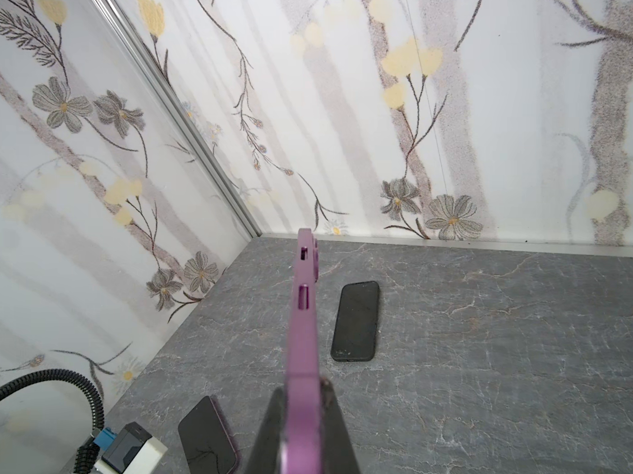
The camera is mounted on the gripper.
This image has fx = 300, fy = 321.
Find which of point (330, 271) and point (480, 134) lies farther from the camera.
A) point (330, 271)
B) point (480, 134)

A) point (330, 271)

What's the depth of point (273, 128) in this frame?
A) 27 in
B) 14 in

A) 27 in

does point (115, 196) sit closer to the lens than point (560, 342) does
A) Yes
B) No

B) No

What distance separates point (115, 196) from point (153, 379)?
A) 11 in
B) 23 in
C) 7 in
D) 16 in

D) 16 in

Based on this photo, what's the distance between point (273, 128) and point (560, 342)?
A) 38 in
B) 24 in

B) 24 in

Estimate how far from the lens point (132, 265) is.
A) 15 in
B) 29 in

B) 29 in

